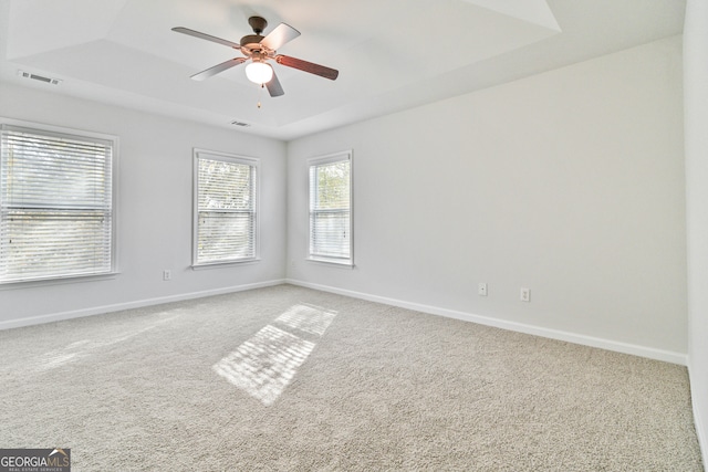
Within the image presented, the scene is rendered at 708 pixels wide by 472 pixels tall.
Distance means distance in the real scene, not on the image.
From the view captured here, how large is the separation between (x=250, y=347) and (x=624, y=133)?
3568 millimetres

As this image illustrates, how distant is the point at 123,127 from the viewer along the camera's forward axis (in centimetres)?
422

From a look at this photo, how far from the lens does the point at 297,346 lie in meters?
3.01

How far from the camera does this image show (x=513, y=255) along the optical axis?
3471 millimetres

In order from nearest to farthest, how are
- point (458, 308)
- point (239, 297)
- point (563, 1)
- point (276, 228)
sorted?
1. point (563, 1)
2. point (458, 308)
3. point (239, 297)
4. point (276, 228)

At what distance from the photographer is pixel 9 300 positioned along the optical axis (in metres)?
3.52

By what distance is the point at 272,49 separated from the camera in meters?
2.66

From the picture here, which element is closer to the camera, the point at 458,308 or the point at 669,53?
the point at 669,53

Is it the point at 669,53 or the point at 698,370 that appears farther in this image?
the point at 669,53

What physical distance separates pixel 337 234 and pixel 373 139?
1.48 m

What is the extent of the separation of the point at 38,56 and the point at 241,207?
283cm

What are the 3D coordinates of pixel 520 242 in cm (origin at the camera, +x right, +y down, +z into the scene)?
(164, 7, 342)

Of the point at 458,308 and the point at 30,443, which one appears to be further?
the point at 458,308

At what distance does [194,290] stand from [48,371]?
2445mm

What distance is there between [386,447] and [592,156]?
285 centimetres

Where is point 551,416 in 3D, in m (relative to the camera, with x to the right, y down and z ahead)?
(1.08, 0.99, 1.91)

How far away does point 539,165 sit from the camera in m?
3.27

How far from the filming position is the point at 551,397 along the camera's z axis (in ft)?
6.93

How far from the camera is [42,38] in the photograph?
9.60ft

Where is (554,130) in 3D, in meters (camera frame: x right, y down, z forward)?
(1.83, -0.96, 3.17)

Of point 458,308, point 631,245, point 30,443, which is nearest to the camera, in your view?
point 30,443

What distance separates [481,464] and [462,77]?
3181 mm

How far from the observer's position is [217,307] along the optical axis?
4.33m
